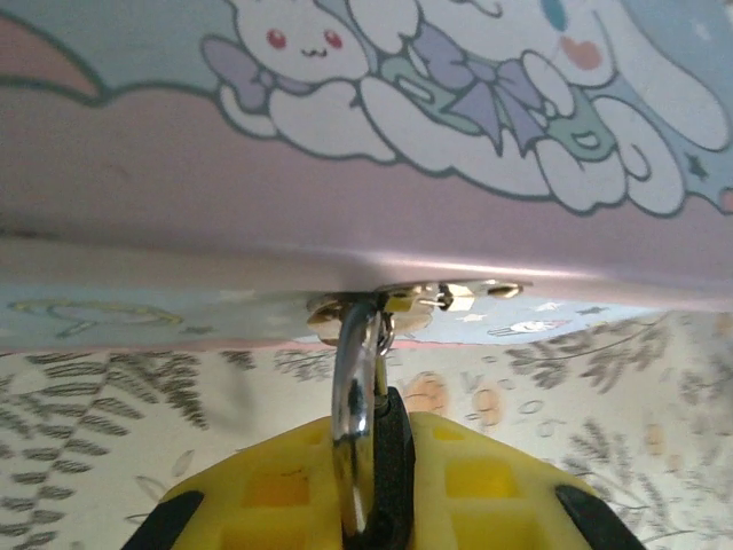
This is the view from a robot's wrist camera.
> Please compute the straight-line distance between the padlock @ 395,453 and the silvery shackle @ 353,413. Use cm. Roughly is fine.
2
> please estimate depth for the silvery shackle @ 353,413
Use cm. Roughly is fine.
6
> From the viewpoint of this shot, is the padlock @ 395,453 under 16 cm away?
yes
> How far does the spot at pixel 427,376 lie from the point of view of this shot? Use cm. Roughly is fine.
15
